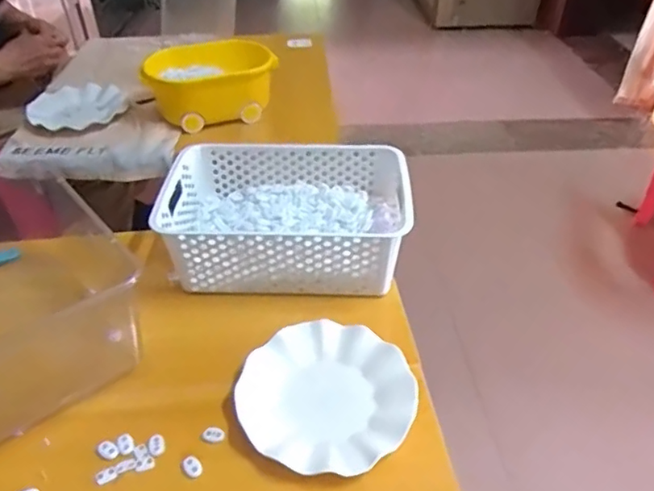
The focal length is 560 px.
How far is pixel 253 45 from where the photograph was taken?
1.098 m

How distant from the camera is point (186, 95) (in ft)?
3.428

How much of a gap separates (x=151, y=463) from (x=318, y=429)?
16.7cm

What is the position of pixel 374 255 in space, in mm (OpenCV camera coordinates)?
(56, 12, 668)

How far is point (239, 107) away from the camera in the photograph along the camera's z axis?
3.579 feet

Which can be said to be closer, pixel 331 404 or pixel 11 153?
pixel 331 404

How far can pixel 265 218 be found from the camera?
76.7 centimetres

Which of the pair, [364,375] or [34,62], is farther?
[34,62]

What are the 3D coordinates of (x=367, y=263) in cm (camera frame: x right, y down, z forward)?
(4.8, 2.2, 67.8)

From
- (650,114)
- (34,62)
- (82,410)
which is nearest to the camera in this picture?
(82,410)

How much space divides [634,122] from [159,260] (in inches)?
77.99

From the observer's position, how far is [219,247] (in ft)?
2.188

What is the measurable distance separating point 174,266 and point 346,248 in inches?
9.80

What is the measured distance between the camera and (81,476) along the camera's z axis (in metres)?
0.528

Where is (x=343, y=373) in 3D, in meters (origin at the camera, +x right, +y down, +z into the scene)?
(0.017, 0.142, 0.620)

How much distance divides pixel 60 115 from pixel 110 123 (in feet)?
0.333

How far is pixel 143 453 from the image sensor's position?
0.548 m

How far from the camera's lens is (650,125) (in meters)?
2.079

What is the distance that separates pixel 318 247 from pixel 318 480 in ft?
0.849

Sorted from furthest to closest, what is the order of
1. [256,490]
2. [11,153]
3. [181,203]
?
[11,153] > [181,203] > [256,490]

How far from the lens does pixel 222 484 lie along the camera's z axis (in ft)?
1.730

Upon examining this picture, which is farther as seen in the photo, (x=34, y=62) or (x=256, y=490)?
(x=34, y=62)

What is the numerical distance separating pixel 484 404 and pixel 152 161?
3.142 ft
